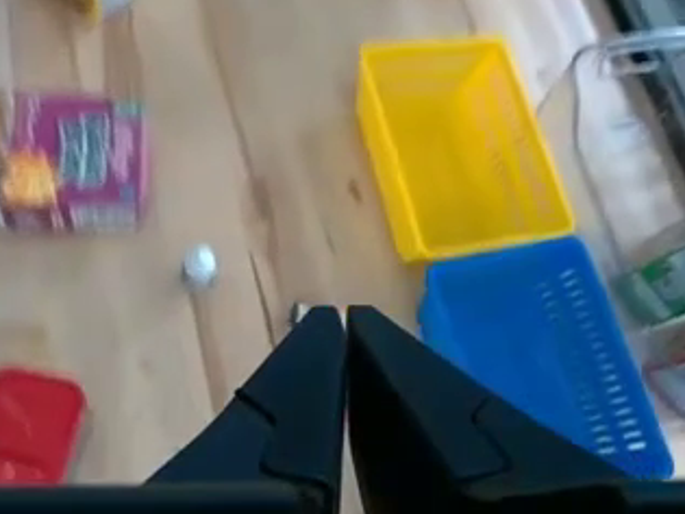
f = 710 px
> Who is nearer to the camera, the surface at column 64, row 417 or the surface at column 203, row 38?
the surface at column 64, row 417
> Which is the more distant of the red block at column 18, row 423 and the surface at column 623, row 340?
the surface at column 623, row 340
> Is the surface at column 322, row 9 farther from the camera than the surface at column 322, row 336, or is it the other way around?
the surface at column 322, row 9
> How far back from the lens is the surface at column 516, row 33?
approx. 58.8 centimetres
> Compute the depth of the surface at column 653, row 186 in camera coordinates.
approx. 57.3 centimetres
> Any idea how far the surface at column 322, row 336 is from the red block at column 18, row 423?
approx. 27.4 centimetres
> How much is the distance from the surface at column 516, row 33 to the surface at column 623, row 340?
approx. 27.5 centimetres
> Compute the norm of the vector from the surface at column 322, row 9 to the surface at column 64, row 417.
approx. 36.3 centimetres
